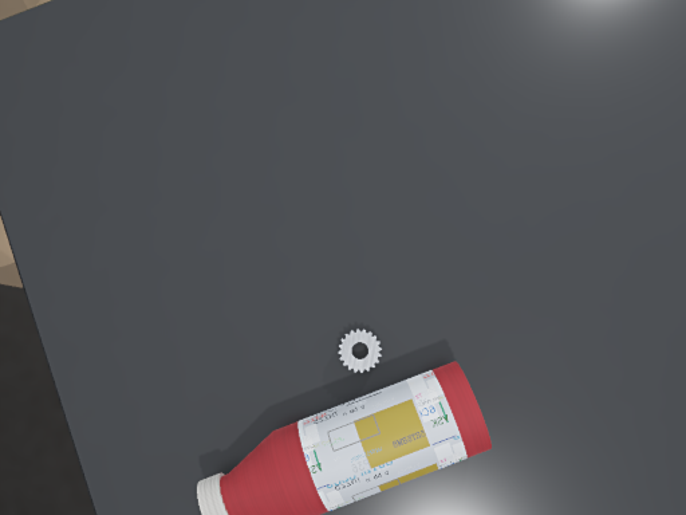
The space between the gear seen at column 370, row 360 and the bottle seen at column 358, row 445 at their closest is 1.5 cm.
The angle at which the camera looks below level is 82°.
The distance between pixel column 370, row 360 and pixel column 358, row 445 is 6.2 cm.
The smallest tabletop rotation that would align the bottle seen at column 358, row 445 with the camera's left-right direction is 21°.
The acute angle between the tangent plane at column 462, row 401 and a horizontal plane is 14°.
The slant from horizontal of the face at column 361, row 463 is 11°.
